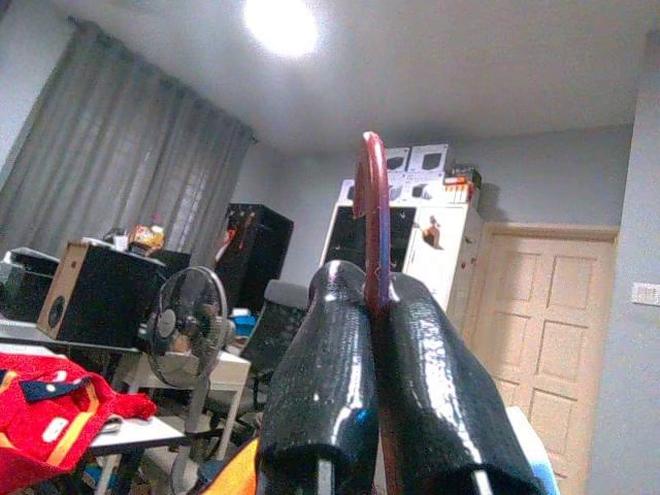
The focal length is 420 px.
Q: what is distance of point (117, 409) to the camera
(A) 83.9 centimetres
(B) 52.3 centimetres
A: A
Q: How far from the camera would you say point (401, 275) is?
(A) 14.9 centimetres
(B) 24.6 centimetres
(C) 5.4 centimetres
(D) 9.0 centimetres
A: D
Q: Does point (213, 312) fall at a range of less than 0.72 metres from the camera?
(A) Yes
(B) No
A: B
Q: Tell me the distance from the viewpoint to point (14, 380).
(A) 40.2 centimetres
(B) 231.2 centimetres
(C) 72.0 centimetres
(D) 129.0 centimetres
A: C
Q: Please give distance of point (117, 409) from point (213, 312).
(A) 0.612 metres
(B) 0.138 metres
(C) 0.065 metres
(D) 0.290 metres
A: A
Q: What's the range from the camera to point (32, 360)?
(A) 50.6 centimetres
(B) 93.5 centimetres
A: B
